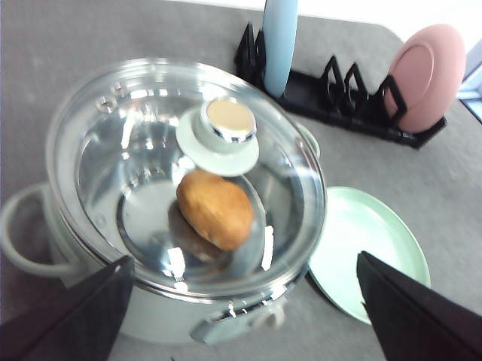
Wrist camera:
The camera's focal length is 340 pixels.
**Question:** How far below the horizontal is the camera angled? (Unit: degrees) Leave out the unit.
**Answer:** 49

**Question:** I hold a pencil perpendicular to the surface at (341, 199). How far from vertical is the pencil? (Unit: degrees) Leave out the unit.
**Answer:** 40

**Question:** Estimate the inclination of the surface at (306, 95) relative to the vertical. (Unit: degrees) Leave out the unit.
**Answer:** 90

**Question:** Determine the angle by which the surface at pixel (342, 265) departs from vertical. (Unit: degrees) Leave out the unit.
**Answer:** 88

